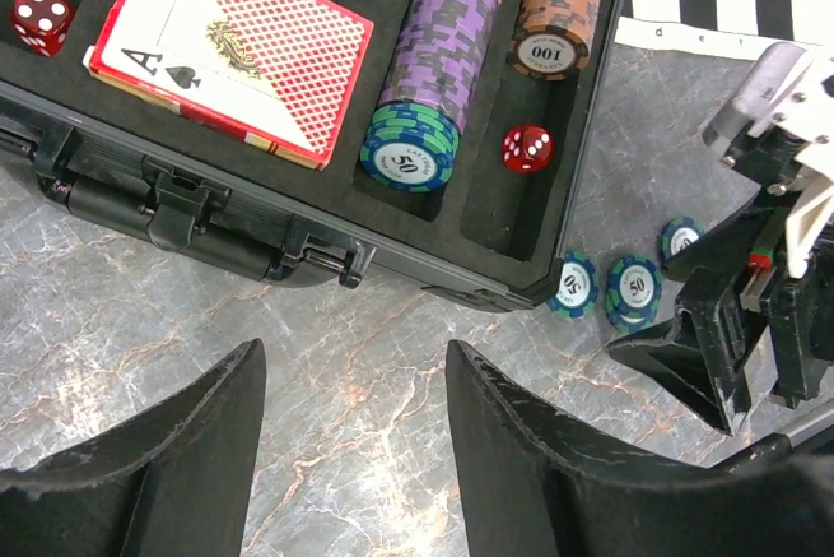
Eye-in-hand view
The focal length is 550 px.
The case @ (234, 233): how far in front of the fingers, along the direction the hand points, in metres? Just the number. 0.095
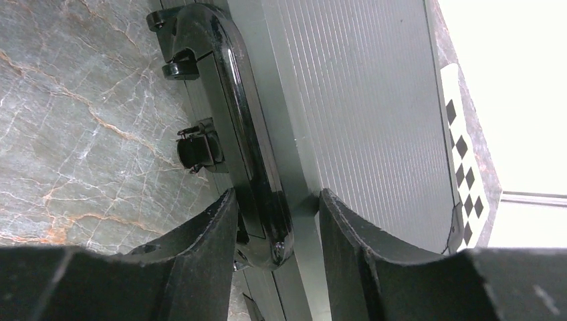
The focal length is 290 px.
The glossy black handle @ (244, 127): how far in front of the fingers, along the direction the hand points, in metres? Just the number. 0.009
